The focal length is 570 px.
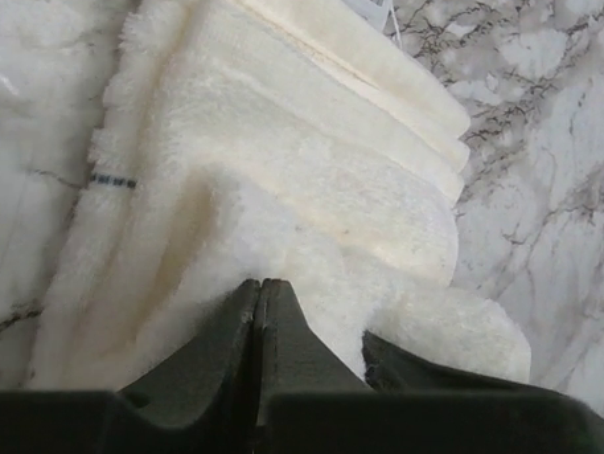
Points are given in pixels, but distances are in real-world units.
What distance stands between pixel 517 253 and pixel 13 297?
0.26 meters

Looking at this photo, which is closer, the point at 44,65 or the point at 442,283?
the point at 44,65

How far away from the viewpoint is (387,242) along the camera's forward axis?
193 millimetres

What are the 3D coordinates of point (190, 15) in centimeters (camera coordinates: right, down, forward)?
(-3.0, -5.7, 15.1)

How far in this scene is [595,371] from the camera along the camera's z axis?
43.0 cm

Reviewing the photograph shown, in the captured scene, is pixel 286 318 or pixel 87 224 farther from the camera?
pixel 87 224

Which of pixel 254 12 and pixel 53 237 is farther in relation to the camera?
pixel 254 12

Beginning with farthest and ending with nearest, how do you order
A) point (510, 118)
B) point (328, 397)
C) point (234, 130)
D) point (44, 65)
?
point (510, 118)
point (234, 130)
point (44, 65)
point (328, 397)

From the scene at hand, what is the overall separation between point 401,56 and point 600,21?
0.23 meters

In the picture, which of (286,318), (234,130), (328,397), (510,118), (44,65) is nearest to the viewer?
(328,397)

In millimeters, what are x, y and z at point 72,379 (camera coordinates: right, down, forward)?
(-57, 37, 140)

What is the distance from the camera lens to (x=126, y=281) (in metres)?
0.14

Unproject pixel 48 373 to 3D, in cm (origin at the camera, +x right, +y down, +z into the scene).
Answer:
(-6.3, 3.6, 14.0)

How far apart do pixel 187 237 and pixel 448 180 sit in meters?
0.12

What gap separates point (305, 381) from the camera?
0.08 metres

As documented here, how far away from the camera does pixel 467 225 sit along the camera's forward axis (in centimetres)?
27.7

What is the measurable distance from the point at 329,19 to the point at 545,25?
0.595 feet

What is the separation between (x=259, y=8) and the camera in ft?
0.54

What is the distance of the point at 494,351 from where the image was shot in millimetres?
188

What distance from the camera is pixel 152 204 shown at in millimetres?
142

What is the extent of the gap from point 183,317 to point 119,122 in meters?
0.05

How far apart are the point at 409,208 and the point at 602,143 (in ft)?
0.83

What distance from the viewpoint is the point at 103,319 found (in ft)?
0.46
